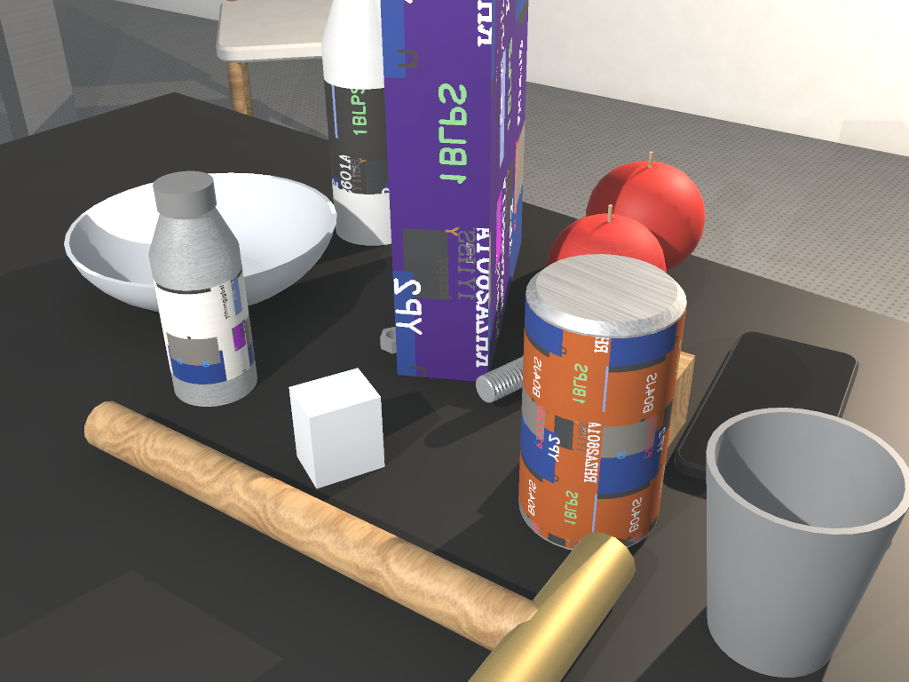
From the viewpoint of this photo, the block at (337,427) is 47.5 cm away.
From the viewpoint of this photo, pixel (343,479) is 49.2 cm away.
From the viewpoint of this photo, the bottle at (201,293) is 50.9 cm away.
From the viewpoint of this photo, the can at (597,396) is 39.7 cm away.
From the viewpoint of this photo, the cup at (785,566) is 34.9 cm away.
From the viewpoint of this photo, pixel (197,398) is 54.4 cm away.
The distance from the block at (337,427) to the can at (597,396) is 13.9 cm.
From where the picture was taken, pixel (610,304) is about 39.5 cm away.
